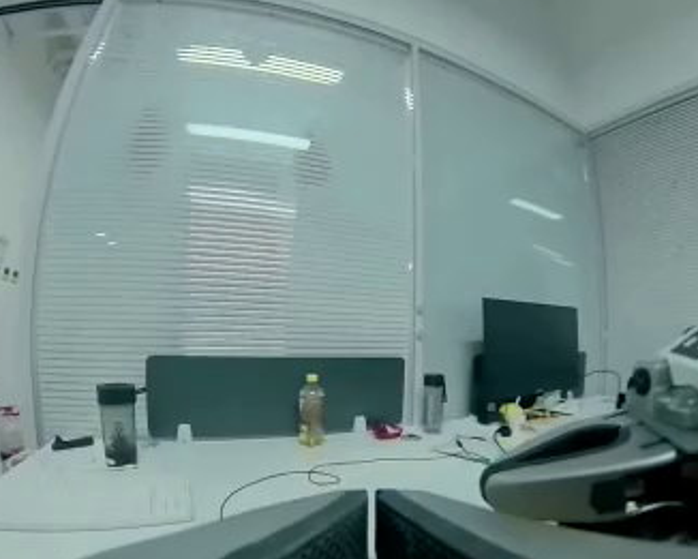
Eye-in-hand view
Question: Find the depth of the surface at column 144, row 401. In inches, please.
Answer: 31.6in

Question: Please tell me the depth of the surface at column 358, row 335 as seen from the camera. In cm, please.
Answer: 107.4cm

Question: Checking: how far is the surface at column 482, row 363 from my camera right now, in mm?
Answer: 1035mm

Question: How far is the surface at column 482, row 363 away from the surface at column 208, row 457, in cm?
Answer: 90.6cm

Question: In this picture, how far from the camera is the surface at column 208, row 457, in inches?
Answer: 28.3in

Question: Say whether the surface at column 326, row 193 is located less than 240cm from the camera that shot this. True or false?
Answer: true

